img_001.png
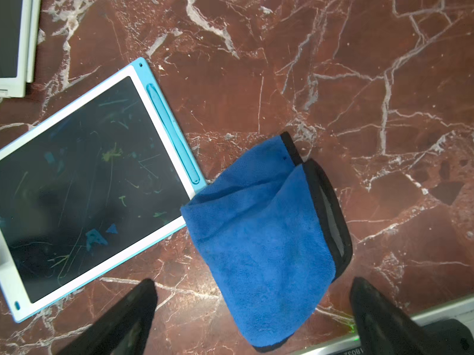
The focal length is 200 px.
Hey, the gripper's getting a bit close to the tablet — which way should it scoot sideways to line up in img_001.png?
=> left
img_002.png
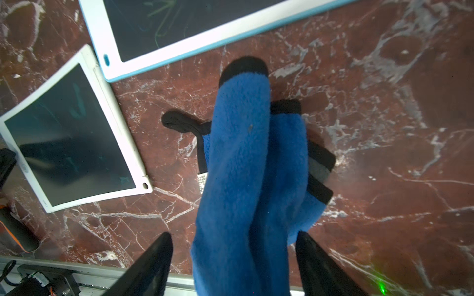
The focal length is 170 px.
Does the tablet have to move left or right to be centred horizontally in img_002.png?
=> right
